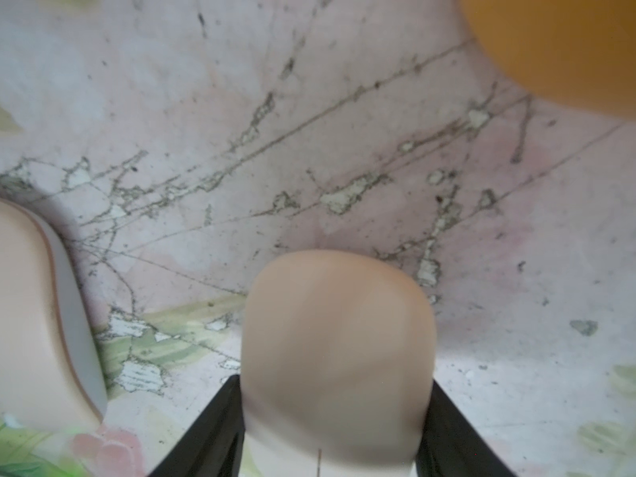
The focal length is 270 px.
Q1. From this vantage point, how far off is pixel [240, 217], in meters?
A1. Relative to the camera, pixel [240, 217] sits at a depth of 0.089 meters.

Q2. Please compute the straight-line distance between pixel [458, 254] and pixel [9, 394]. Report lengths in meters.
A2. The Euclidean distance from pixel [458, 254] to pixel [9, 394] measures 0.168 meters.

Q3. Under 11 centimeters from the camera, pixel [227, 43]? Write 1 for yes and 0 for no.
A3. 1

